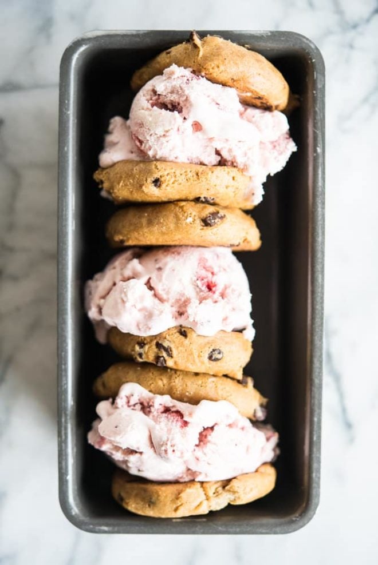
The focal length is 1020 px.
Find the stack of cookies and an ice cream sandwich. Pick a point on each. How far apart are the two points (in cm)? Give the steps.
Stack of cookies: pixel (185, 279), depth ~ 45.3 cm
Ice cream sandwich: pixel (193, 142), depth ~ 44.8 cm
Difference across the image ~ 6.1 cm
Depth difference = 45.3 - 44.8 = 0.5 cm
Total distance = sqrt(difference across the image**2 + depth difference**2) = sqrt(6.1**2 + 0.5**2) = 6.1 cm
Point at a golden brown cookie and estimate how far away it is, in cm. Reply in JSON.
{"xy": [182, 385], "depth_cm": 45.9}
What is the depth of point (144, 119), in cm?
44.9
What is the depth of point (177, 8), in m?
0.52
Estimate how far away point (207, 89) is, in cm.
44.5
